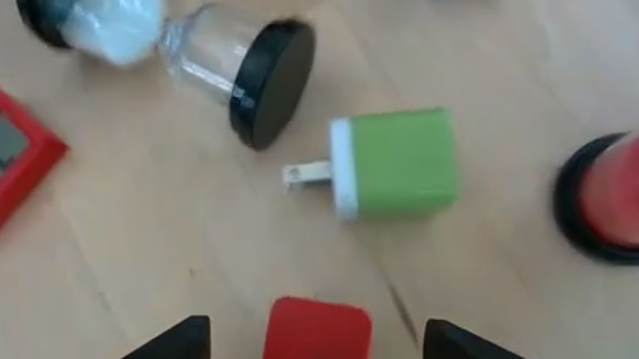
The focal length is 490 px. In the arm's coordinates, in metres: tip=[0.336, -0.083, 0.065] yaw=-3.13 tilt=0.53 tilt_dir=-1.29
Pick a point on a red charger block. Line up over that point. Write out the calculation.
Red charger block: pixel (320, 332)
Going straight down, the gripper lands at: (320, 337)
Offset right in the image ≈ 0.000 m
Offset up in the image ≈ 0.001 m
Image right, in the arm's axes = (cos(yaw), sin(yaw)) = (cos(-3.13), sin(-3.13)) = (-1.000, -0.012)
Image up, in the arm's axes = (-sin(yaw), cos(yaw)) = (0.012, -1.000)
Move = offset right * image right + offset up * image up = 0.000 * (-1.000, -0.012) + 0.001 * (0.012, -1.000) = (0.000, -0.001) m
New position = tip + move = (0.336, -0.083) + (0.000, -0.001) = (0.336, -0.084) m
Distance to move = sqrt(0.000^2 + (-0.001)^2) = 0.001 m
Lined up before the move (within 0.02 m)? 0.001 < 0.02, so yes
